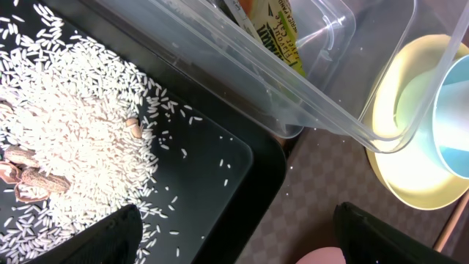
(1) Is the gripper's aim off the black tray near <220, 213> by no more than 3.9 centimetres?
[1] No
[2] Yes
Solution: [1]
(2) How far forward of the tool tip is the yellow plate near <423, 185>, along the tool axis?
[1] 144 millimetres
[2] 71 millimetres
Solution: [1]
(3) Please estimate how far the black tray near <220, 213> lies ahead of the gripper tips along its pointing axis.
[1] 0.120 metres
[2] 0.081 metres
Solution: [2]
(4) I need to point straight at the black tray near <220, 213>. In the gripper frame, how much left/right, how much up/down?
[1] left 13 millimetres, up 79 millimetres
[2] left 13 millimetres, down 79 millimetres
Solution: [2]
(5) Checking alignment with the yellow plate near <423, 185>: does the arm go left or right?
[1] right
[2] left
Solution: [1]
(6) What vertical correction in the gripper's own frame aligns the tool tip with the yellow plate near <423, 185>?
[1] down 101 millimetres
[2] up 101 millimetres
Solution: [1]
